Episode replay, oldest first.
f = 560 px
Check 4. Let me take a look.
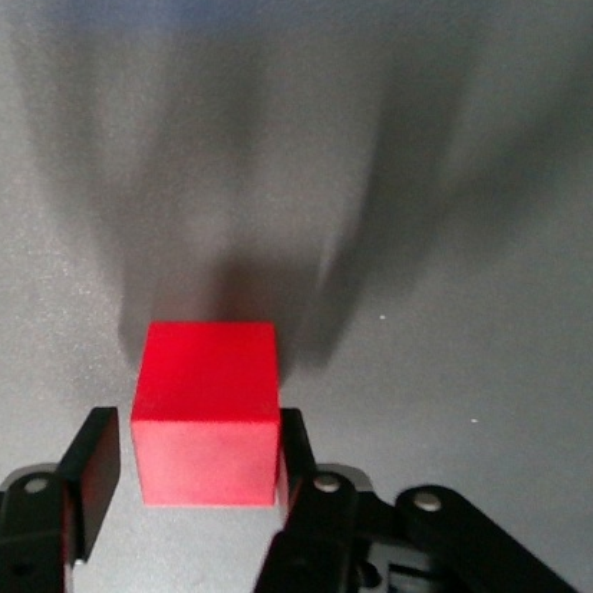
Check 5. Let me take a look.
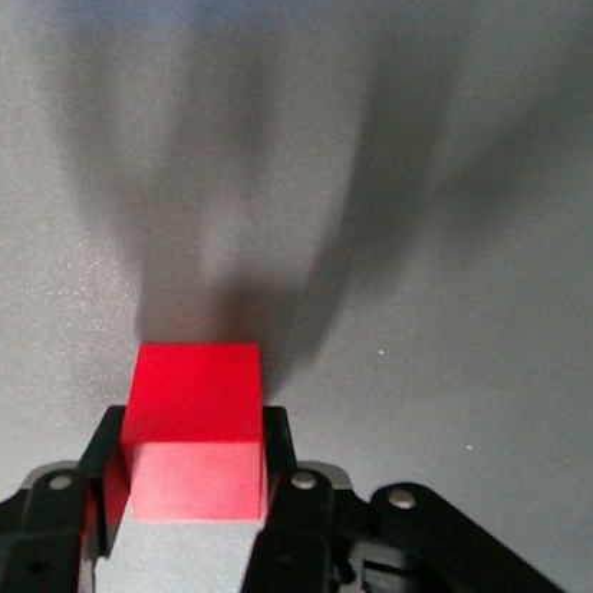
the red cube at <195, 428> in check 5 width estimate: 3.6 centimetres.
